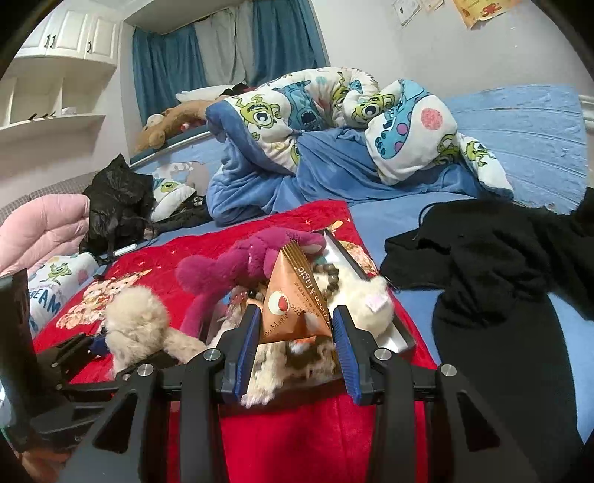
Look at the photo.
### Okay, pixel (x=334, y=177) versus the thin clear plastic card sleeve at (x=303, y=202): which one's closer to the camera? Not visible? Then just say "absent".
absent

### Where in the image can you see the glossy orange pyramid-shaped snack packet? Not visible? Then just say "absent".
(x=294, y=301)

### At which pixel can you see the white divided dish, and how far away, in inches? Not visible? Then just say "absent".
absent

